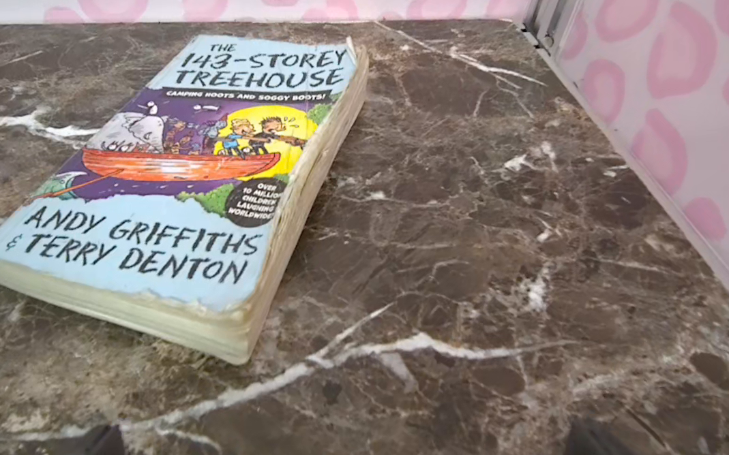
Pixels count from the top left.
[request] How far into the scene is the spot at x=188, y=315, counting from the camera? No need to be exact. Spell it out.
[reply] eighteen centimetres
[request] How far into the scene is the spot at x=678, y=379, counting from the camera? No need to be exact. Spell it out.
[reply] twenty-one centimetres
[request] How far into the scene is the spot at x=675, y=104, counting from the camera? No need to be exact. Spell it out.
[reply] thirty-five centimetres
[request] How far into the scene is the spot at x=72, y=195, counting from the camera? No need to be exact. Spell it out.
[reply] twenty-one centimetres
